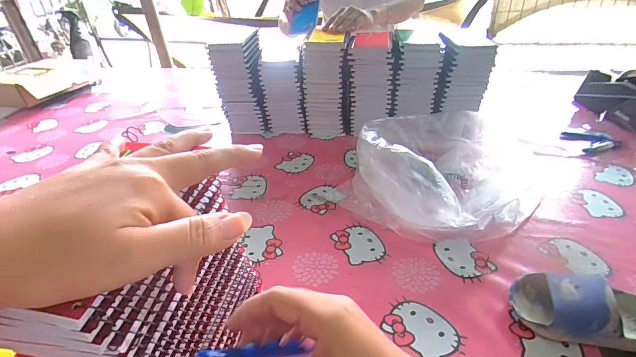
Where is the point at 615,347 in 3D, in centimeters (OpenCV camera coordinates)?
(33.3, 19.0, 37.5)

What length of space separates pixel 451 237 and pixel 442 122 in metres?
0.246

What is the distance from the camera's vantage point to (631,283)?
468 mm

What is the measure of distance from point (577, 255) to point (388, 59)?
48.9cm

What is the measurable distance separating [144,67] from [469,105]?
1.879 metres

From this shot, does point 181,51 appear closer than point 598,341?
No

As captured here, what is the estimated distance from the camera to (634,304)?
418 mm

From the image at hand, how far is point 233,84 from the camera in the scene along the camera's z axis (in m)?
0.780

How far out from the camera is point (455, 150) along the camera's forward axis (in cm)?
66.2

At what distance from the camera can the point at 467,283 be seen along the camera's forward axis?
474mm

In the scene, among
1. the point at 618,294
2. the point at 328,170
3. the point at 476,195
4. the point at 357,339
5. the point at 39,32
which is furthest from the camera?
the point at 39,32

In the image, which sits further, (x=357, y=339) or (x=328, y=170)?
(x=328, y=170)

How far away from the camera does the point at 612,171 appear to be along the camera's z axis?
0.691 metres

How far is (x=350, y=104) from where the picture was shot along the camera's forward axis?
779 mm

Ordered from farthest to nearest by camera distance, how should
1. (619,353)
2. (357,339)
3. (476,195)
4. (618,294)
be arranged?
(476,195), (618,294), (619,353), (357,339)

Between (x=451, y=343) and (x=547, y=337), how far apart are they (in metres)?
0.113

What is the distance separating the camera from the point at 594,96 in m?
0.891

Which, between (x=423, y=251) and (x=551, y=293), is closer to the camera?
(x=551, y=293)

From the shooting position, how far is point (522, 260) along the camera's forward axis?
1.675 feet

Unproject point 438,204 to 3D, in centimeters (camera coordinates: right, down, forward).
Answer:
(19.1, 4.1, 53.0)

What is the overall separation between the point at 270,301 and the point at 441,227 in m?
0.361

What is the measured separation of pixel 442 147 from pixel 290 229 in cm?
35.1

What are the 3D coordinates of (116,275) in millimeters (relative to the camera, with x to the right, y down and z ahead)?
(-84, 40, 139)
